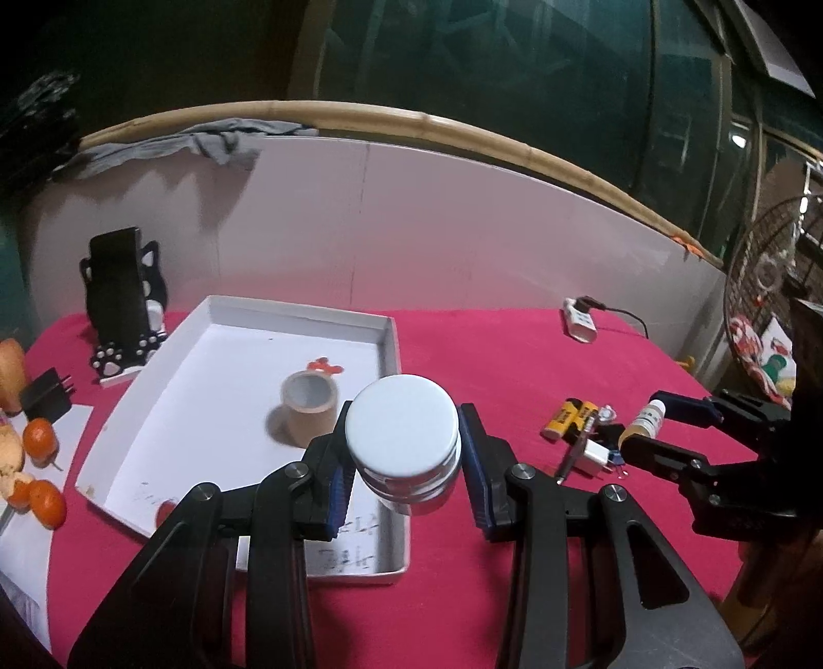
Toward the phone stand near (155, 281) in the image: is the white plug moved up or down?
up

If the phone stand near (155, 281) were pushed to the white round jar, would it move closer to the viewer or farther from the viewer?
closer

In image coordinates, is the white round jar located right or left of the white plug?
left

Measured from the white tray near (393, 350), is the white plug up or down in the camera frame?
down

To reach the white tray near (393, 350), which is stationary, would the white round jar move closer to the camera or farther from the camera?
farther

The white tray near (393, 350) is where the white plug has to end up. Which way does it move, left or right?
left

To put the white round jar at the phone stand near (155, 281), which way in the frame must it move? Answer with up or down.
up

